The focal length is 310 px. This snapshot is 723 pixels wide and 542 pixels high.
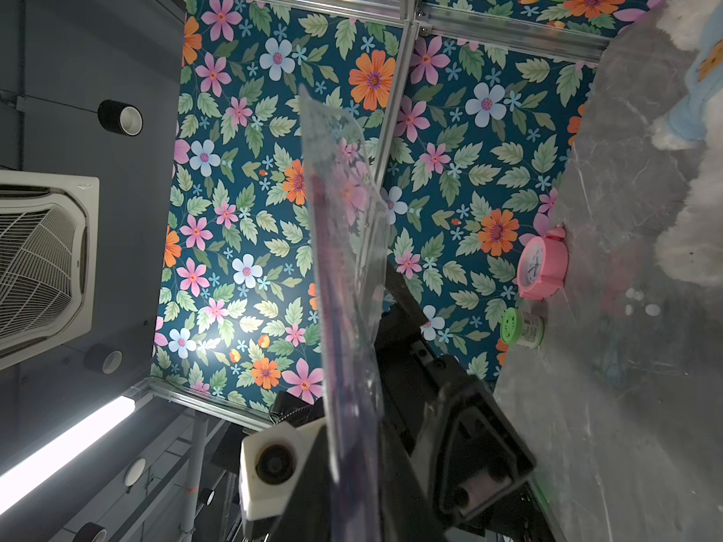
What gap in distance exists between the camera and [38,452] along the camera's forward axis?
628mm

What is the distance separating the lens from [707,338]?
312 millimetres

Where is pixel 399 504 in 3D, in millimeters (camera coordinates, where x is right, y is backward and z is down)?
(8, -66, 46)

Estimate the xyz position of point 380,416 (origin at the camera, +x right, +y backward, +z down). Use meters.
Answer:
(0.005, -0.085, 0.037)

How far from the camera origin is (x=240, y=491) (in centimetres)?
18.5

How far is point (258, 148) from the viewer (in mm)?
781

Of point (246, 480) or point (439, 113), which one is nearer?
point (246, 480)

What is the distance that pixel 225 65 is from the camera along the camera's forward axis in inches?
29.43

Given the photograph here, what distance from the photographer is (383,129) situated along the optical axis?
69.6 cm

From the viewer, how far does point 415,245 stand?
2.551 ft

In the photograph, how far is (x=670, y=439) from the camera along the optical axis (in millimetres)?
324

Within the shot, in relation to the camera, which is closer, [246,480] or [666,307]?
[246,480]

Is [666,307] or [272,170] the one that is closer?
[666,307]

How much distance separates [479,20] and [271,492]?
32.28 inches

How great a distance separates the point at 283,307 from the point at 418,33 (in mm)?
711

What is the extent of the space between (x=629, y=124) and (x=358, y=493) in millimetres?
644

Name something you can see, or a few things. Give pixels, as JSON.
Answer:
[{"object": "clear marked strip", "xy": [335, 235]}]

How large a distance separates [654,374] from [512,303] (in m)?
0.422
